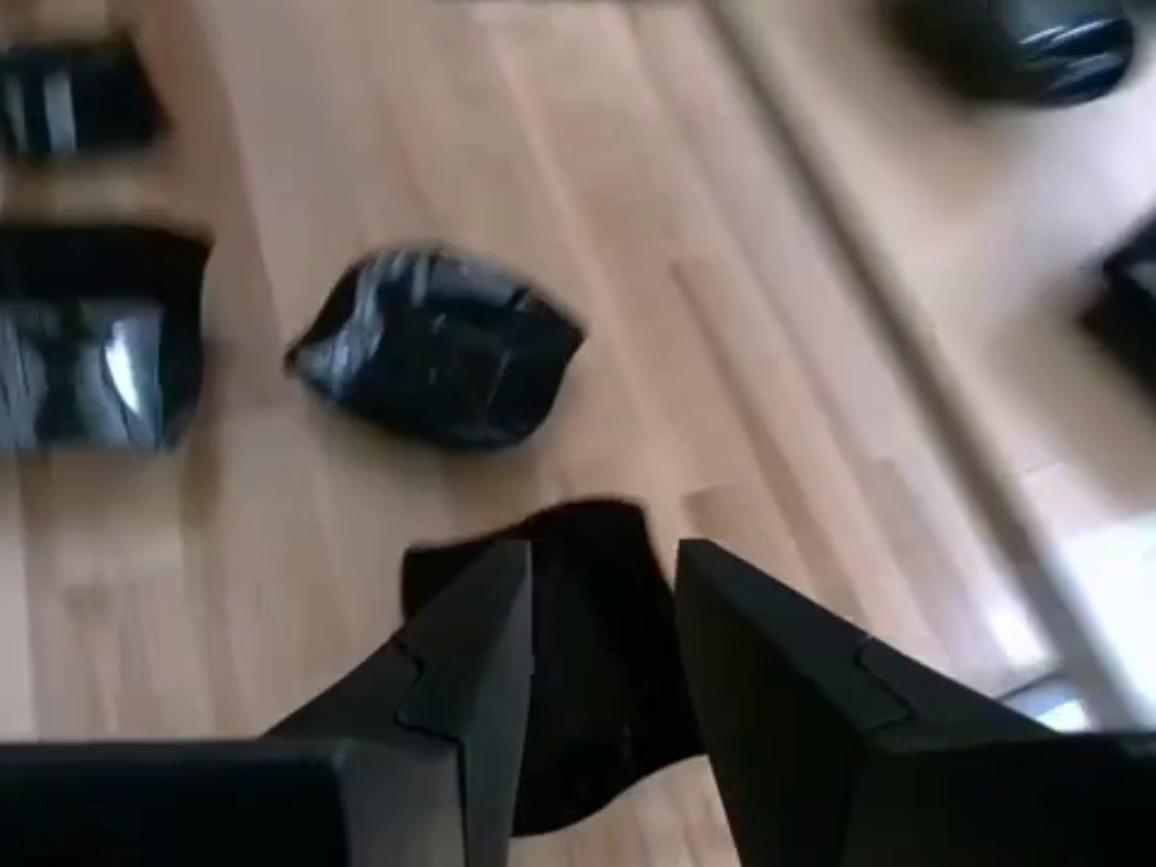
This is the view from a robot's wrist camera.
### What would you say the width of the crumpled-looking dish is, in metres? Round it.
0.09

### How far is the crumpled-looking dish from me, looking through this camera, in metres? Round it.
0.28

